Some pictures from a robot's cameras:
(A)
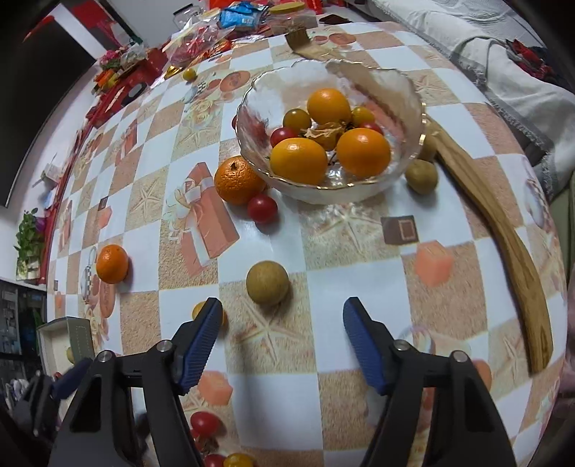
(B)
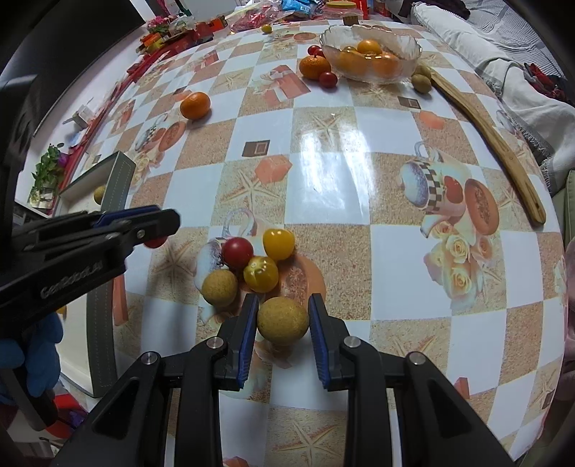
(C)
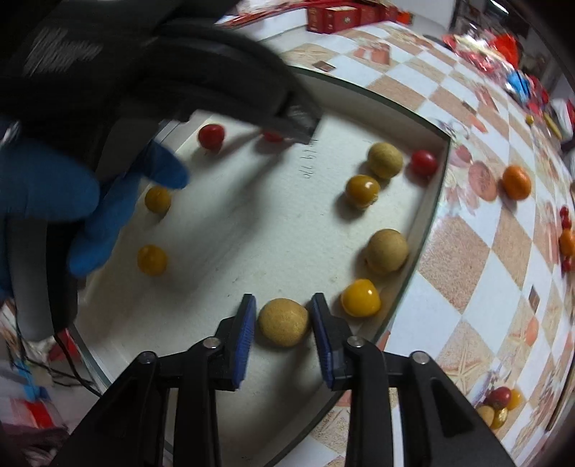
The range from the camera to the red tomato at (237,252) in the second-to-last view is 14 centimeters.
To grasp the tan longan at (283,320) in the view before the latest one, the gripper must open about 3 centimeters.
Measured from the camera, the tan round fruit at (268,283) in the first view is 12 centimeters away.
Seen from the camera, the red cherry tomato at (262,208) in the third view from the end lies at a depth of 14 centimeters.
